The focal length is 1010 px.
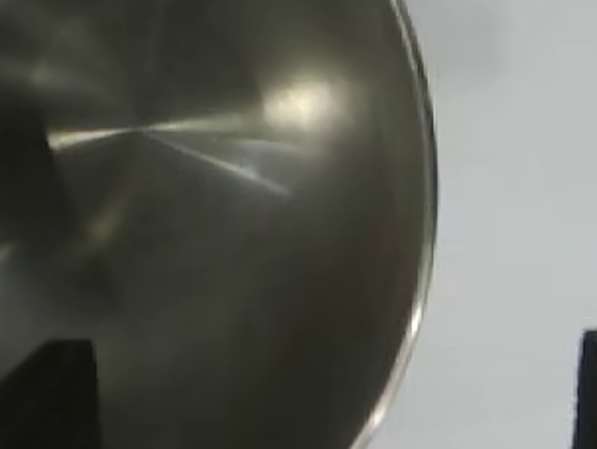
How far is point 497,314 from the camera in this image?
303 mm

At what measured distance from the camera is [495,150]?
0.30 m

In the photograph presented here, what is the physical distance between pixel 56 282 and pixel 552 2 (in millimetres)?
164

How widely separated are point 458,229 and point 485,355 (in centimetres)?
3.9

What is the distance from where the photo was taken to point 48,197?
0.980 feet

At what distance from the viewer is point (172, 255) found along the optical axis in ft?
0.97

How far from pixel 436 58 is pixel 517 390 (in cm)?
10.2

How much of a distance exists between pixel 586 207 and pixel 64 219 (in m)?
0.15

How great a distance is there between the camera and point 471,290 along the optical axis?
304mm

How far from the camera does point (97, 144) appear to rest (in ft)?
0.97

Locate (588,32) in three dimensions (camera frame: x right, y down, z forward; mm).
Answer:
(83, -55, 284)

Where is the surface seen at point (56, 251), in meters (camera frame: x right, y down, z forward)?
(-0.071, 0.008, 0.298)

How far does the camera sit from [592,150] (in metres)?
0.29

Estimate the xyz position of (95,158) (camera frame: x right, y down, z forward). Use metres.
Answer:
(-0.059, -0.019, 0.296)

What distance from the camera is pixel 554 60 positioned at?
0.29 metres

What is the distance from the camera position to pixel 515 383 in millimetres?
305
